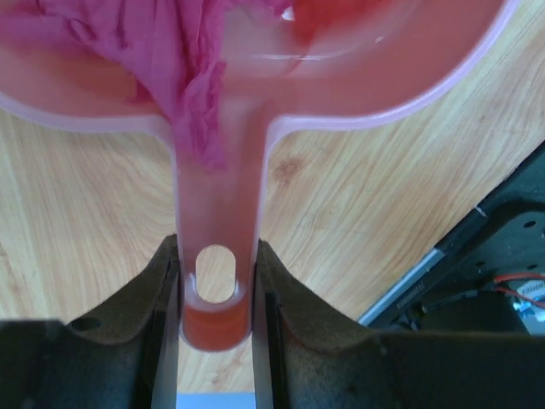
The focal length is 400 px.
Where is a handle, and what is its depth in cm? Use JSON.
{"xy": [217, 193], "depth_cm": 11.4}
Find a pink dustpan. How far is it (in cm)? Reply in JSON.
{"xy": [355, 81], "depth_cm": 11.6}
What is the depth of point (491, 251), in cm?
24.4
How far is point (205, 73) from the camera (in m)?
0.107
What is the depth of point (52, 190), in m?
0.181
